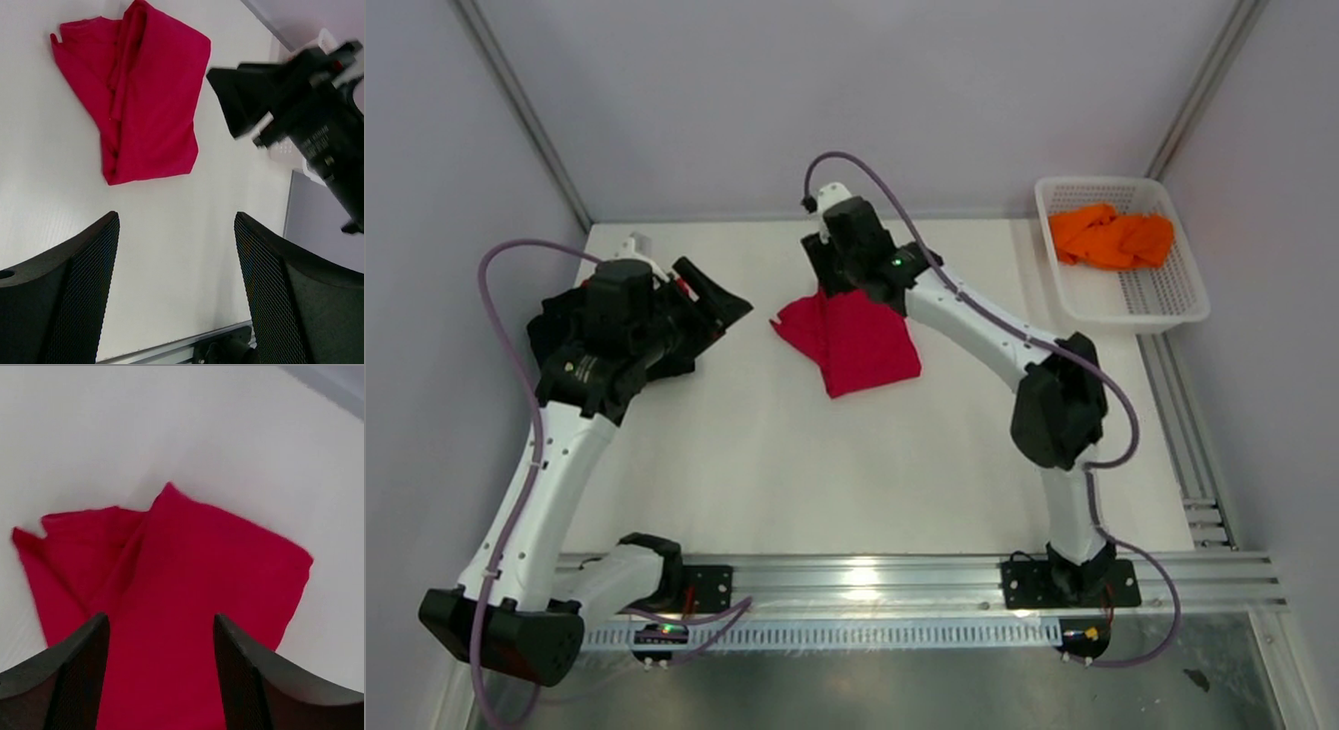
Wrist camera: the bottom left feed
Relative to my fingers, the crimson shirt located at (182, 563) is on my right.
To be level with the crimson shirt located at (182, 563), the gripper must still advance 119 mm.
